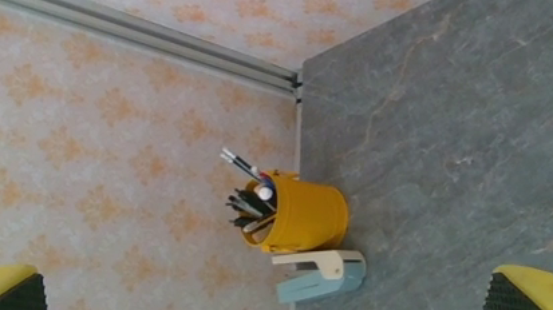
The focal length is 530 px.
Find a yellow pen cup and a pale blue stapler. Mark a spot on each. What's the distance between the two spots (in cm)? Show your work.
Yellow pen cup: at (300, 211), depth ≈ 65.8 cm
Pale blue stapler: at (319, 274), depth ≈ 66.3 cm
Gap in the image plane ≈ 8.5 cm
Depth gap = 66.3 − 65.8 = 0.5 cm
Distance = √(gap in the image plane² + depth gap²) = √(8.5² + 0.5²) = 8.5 cm
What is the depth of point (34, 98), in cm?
68.8
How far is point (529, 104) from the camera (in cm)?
52.7
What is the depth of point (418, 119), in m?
0.642
